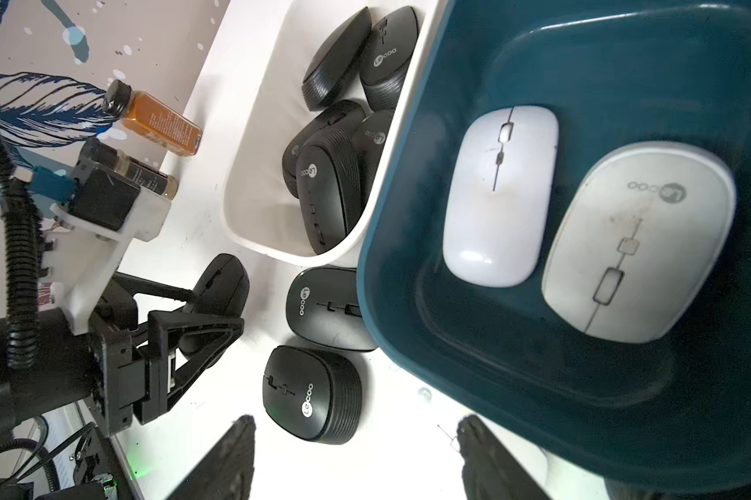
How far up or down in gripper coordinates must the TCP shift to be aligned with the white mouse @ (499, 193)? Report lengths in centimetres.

Move 4.2 cm up.

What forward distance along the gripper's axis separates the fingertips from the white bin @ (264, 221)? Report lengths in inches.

About 8.2 in.

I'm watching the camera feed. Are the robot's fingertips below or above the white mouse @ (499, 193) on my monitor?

In the camera image, the robot's fingertips are below the white mouse @ (499, 193).

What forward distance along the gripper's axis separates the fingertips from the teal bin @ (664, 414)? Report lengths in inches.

About 1.0 in.

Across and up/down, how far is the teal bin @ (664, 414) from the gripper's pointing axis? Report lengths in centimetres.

The alignment correction needed for the teal bin @ (664, 414) in gripper coordinates is 13.3 cm right and 2.6 cm down.

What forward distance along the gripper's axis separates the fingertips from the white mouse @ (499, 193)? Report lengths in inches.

About 4.5 in.

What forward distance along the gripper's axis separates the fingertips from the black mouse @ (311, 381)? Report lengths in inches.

About 3.6 in.

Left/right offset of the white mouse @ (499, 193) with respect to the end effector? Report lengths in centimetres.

Probably 8.3 cm right.

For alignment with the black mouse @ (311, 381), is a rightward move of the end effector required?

no

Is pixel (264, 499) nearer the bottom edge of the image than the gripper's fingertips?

Yes.

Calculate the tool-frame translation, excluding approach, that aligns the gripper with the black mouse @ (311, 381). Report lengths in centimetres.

Move the gripper 3.4 cm left and 7.9 cm down.

